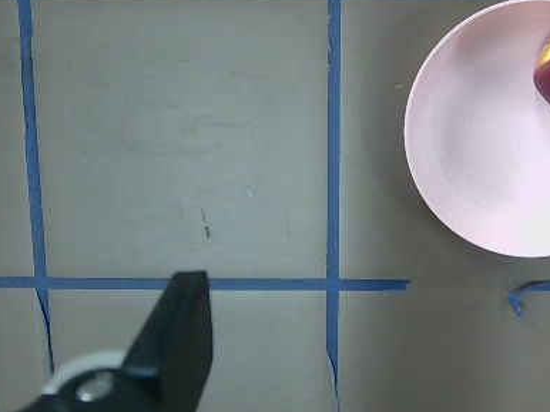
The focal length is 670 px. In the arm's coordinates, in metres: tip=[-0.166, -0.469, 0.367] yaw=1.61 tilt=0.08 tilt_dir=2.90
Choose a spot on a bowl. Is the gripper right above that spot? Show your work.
Bowl: pixel (525, 181)
Spot straight below the gripper: (375, 116)
Error right in the picture ~ 0.118 m
Error up in the picture ~ -0.054 m
Picture right, in the arm's axes = (cos(yaw), sin(yaw)) = (cos(1.61), sin(1.61)) = (-0.039, 0.999)
Picture up, in the arm's axes = (-sin(yaw), cos(yaw)) = (-0.999, -0.039)
Move = error right * picture right + error up * picture up = 0.118 * (-0.039, 0.999) + (-0.054) * (-0.999, -0.039) = (0.049, 0.120) m
New position = tip + move = (-0.166, -0.469) + (0.049, 0.120) = (-0.117, -0.349) m
Distance to move = sqrt(0.049**2 + 0.120**2) = 0.130 m
Lined up (within 0.02 m)? 0.130 >= 0.02, so no
